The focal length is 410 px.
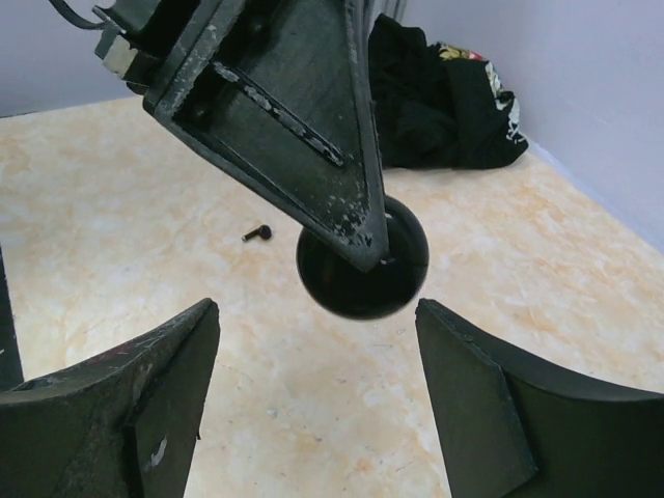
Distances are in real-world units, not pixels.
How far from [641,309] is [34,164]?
0.739 m

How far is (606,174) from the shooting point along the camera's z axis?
1.890 feet

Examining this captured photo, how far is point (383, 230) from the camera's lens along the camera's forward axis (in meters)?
0.133

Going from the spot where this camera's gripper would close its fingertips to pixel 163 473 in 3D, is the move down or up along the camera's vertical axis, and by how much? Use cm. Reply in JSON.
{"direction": "down", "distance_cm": 3.4}

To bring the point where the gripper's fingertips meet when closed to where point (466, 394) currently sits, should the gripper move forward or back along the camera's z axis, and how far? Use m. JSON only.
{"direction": "back", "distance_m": 0.049}

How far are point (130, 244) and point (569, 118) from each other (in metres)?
0.622

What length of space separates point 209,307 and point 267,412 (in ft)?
0.751

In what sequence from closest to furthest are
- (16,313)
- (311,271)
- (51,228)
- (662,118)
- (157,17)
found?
(157,17), (311,271), (16,313), (51,228), (662,118)

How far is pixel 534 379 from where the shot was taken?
7.8 centimetres

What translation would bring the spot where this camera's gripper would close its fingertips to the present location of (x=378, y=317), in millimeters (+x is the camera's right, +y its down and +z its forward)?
(21, 4, 3)

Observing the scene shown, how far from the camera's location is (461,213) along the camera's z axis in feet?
1.738

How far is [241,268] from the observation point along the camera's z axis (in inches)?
16.87

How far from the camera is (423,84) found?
1.986ft

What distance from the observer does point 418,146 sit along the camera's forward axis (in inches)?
20.91

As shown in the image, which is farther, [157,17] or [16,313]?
[16,313]

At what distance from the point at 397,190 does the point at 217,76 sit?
444 mm

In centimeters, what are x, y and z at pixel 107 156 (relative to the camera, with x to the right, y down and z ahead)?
(-28.4, -12.2, 51.0)

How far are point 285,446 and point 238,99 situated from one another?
28.6cm

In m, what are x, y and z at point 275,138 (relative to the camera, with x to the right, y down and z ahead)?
(-0.017, -0.035, 0.126)

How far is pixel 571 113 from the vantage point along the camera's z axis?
0.594 metres

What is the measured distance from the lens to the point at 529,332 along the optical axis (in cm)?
42.5

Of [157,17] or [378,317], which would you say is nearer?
[157,17]

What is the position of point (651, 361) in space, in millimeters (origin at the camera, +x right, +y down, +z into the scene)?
(335, 115, 421)

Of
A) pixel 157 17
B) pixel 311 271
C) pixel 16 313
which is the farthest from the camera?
pixel 16 313

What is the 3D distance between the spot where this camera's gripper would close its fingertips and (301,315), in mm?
258
